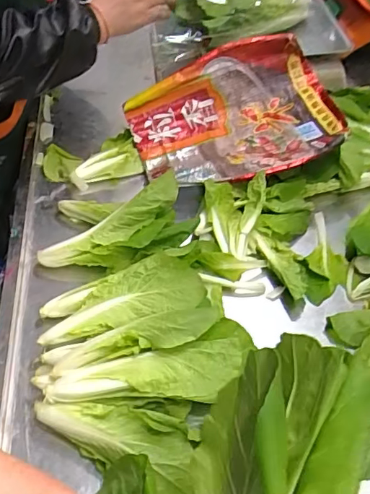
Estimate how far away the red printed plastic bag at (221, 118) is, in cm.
76.1
